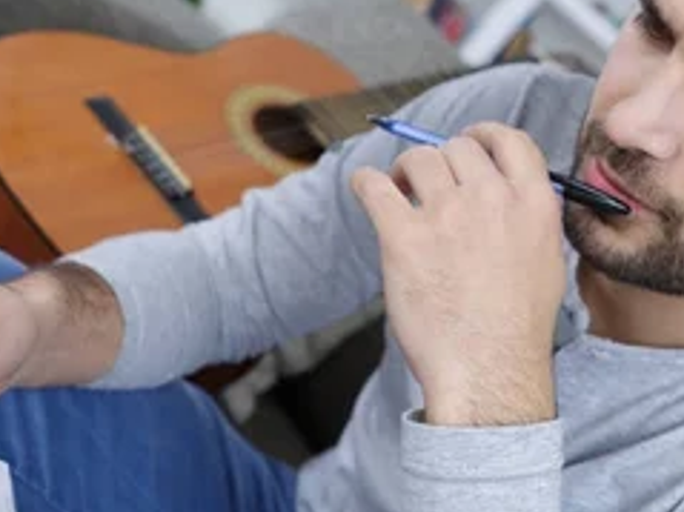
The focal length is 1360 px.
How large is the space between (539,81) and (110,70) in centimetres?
72

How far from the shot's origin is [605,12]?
336 centimetres

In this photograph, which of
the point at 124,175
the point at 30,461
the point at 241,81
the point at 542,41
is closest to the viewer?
the point at 30,461

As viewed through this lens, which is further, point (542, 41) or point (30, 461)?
point (542, 41)

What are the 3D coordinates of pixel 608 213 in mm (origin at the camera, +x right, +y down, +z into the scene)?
(200, -32, 1015)

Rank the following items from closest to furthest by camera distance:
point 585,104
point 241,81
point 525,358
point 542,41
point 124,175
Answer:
point 525,358 → point 585,104 → point 124,175 → point 241,81 → point 542,41

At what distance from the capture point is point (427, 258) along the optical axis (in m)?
0.87

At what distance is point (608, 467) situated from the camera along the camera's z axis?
106cm

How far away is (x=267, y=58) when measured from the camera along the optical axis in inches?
78.5

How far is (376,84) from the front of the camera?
206 centimetres

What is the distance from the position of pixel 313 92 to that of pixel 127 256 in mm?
882

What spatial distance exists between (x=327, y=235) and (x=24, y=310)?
0.33 meters

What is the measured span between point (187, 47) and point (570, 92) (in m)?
0.93

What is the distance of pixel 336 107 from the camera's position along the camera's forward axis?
1904 millimetres

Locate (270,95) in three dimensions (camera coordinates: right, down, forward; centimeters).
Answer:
(-10, -23, 192)

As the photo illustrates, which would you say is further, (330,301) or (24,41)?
(24,41)

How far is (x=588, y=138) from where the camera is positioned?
41.6 inches

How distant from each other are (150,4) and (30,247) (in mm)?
651

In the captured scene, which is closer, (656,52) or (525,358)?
(525,358)

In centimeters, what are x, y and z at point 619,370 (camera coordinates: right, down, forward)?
(22, 9, 109)

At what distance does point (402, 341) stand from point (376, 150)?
15.1 inches

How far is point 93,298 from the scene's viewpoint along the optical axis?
1.06 metres

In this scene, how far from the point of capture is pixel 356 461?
3.98 ft
